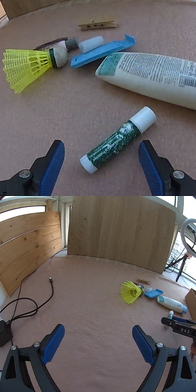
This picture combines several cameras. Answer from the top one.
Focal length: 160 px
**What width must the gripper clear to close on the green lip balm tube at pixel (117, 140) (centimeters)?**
approx. 1.4 cm

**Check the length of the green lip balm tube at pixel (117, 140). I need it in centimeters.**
approx. 7.0 cm

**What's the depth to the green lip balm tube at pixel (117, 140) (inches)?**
approx. 4.6 in

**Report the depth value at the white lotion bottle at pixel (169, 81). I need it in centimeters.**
approx. 11.9 cm

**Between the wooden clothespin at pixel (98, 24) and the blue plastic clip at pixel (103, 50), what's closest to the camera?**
the blue plastic clip

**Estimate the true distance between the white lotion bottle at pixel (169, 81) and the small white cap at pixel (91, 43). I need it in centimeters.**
approx. 11.0 cm

